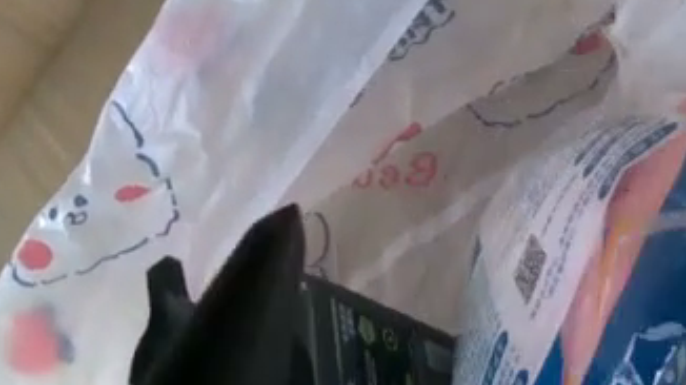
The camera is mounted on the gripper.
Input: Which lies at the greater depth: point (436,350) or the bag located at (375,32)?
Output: point (436,350)
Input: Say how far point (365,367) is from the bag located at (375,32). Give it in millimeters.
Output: about 95 millimeters
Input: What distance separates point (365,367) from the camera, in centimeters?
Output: about 19.7 centimeters
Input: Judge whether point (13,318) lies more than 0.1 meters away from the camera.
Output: yes
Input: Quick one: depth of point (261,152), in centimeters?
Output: about 21.4 centimeters
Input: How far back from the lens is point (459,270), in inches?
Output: about 10.2 inches
